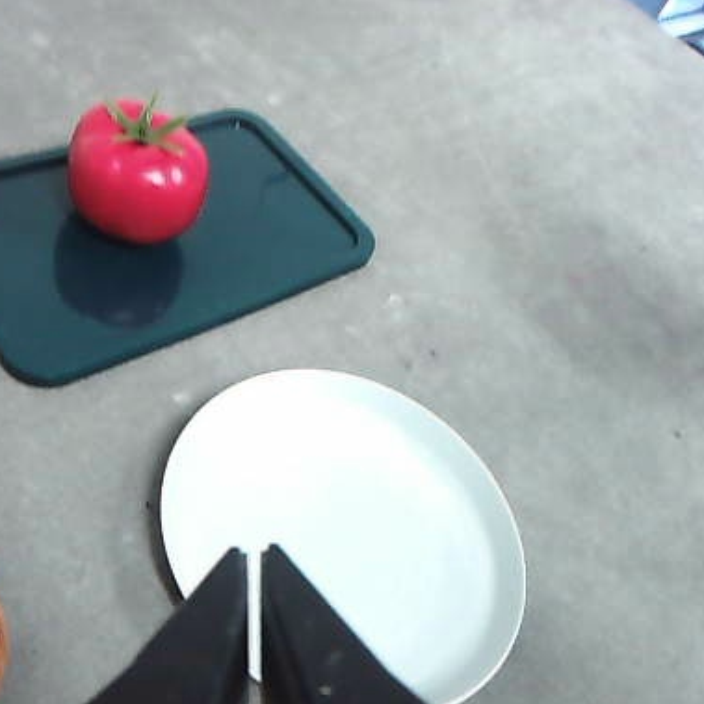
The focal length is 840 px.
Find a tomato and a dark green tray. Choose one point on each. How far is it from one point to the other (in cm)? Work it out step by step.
Tomato: at (136, 162), depth ≈ 48.4 cm
Dark green tray: at (65, 301), depth ≈ 48.1 cm
Offset in the image plane ≈ 9.0 cm
Depth offset = 48.4 − 48.1 = 0.3 cm
Straight-line distance = √(offset in the image plane² + depth offset²) = √(9.0² + 0.3²) = 9.0 cm
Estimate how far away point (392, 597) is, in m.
0.41
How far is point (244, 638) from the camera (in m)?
0.10
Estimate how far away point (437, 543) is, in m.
0.44
